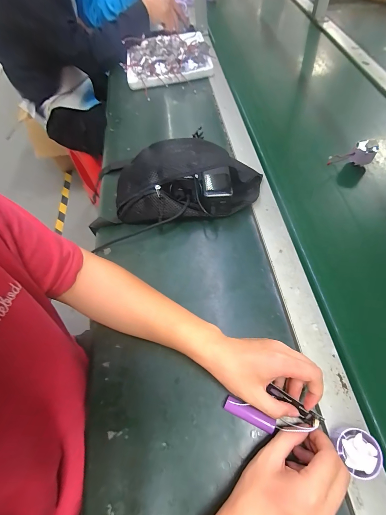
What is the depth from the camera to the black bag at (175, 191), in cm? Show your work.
Edges: (95, 220), (256, 200)
Real size parallel to the image plane ≈ 31.2 cm
Apparent size = √((256 - 95)² + (220 - 200)²) = 162 px
Focal length ≈ 240 px
Distance from the camera = focal length × real size / apparent size = 240 × 31.2 / 162 = 46.2 cm
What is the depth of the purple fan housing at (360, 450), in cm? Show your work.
Edges: (344, 428), (374, 477)
Real size parallel to the image plane ≈ 6.5 cm
Apparent size = √((374 - 344)² + (477 - 428)²) = 57 px
Distance from the camera = focal length × real size / apparent size = 240 × 6.5 / 57 = 27.4 cm
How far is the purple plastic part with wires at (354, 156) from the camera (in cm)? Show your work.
Edges: (328, 165), (373, 141)
Real size parallel to the image plane ≈ 10.9 cm
Apparent size = √((373 - 328)² + (165 - 141)²) = 51 px
Distance from the camera = focal length × real size / apparent size = 240 × 10.9 / 51 = 51.3 cm
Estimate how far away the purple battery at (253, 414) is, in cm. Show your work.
Edges: (225, 401), (275, 429)
Real size parallel to the image plane ≈ 7.3 cm
Apparent size = √((275 - 225)² + (429 - 401)²) = 57 px
Distance from the camera = focal length × real size / apparent size = 240 × 7.3 / 57 = 30.7 cm
